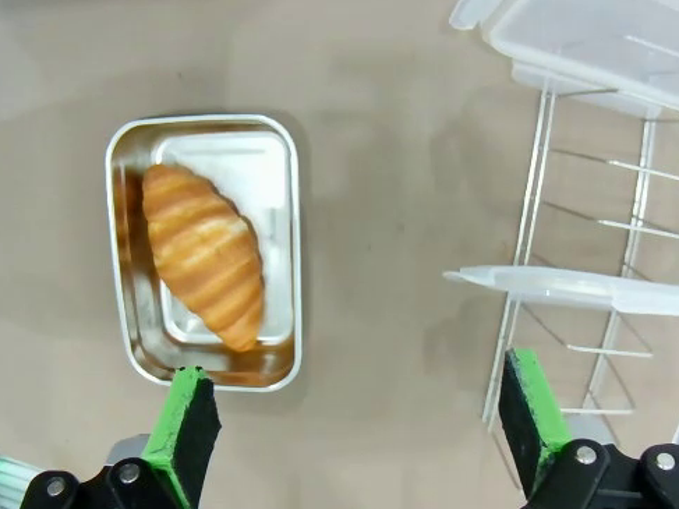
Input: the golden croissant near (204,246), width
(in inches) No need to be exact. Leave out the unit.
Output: 3
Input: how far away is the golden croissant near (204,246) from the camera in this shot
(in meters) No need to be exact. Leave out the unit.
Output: 0.33
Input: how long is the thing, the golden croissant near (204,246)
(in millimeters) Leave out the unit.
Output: 124
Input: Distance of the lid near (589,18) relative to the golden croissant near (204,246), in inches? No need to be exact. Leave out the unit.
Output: 11
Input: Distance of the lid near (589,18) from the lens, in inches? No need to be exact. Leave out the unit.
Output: 9
